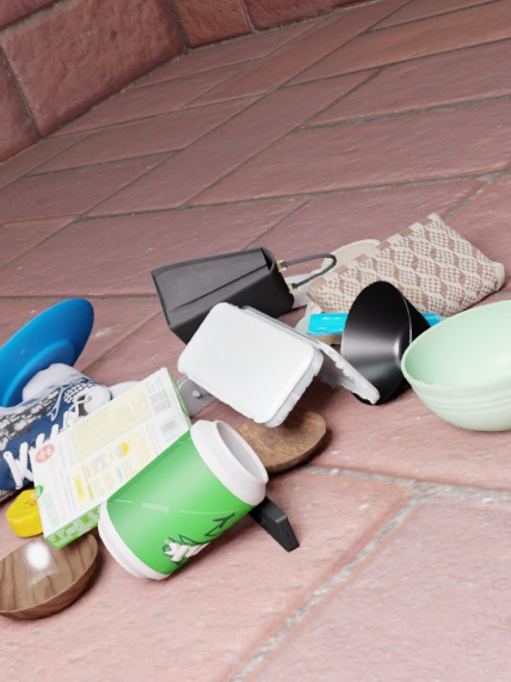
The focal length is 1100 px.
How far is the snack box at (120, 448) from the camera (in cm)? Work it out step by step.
Opposite edges: (37, 505), (185, 410)
True size across the view ~ 17.0 cm
Size in the image = sqrt((185 - 37)**2 + (505 - 410)**2) = 176 px
Distance = focal length * true size / size in the image = 1100 * 17.0 / 176 = 106.2 cm
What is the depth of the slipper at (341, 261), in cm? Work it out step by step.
Opposite edges: (366, 238), (323, 342)
True size across the view ~ 13.7 cm
Size in the image = sqrt((366 - 323)**2 + (342 - 238)**2) = 113 px
Distance = focal length * true size / size in the image = 1100 * 13.7 / 113 = 133.4 cm
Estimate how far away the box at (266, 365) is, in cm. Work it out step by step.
Opposite edges: (205, 317), (376, 402)
True size across the view ~ 19.7 cm
Size in the image = sqrt((376 - 205)**2 + (402 - 317)**2) = 191 px
Distance = focal length * true size / size in the image = 1100 * 19.7 / 191 = 113.5 cm
